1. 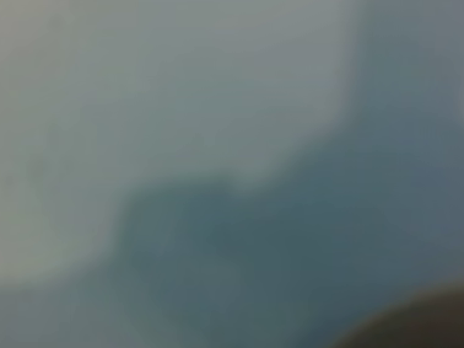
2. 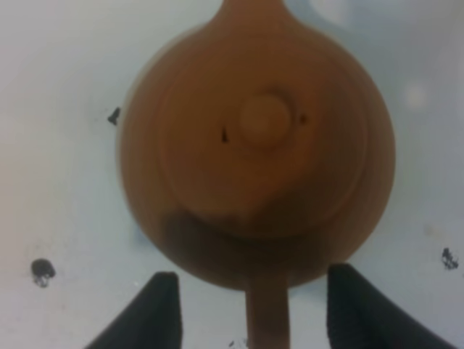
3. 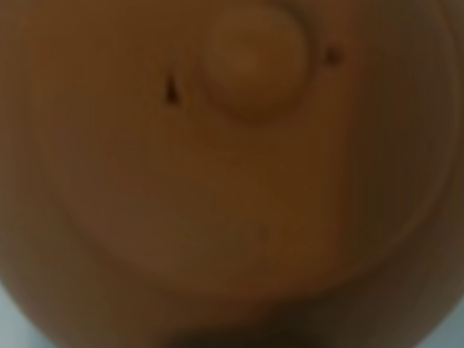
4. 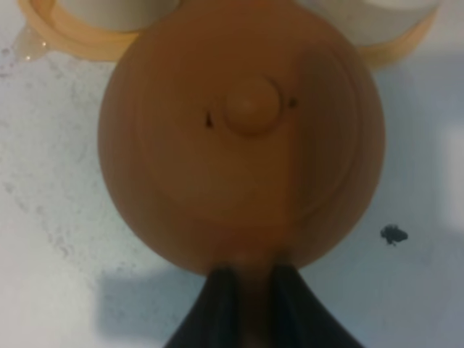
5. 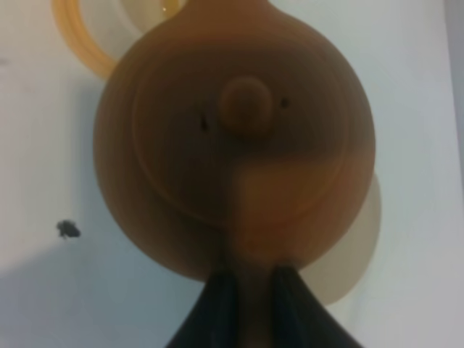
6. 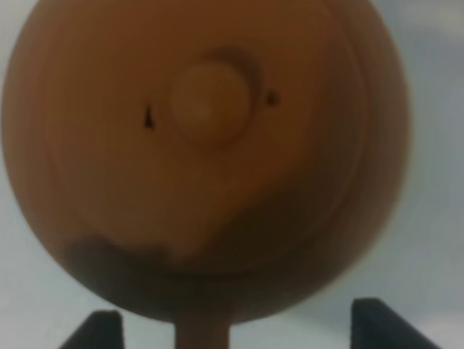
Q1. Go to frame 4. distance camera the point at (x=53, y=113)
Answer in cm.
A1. About 16.2 centimetres.

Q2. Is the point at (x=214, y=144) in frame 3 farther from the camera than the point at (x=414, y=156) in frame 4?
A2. No.

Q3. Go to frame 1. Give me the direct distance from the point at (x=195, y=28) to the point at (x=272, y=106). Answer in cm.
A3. About 2.6 centimetres.

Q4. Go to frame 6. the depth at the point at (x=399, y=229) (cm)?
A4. About 16.4 centimetres.

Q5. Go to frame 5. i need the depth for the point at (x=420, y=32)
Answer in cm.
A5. About 33.3 centimetres.

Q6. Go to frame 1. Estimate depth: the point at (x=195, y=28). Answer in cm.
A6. About 17.4 centimetres.

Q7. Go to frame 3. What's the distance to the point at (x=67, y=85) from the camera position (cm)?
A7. About 12.5 centimetres.

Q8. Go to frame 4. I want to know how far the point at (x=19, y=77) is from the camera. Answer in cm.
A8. About 16.2 centimetres.

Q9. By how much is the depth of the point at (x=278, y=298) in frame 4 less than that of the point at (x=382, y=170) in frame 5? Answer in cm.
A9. 20.9 centimetres.

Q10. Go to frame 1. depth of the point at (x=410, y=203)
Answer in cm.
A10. About 17.4 centimetres.

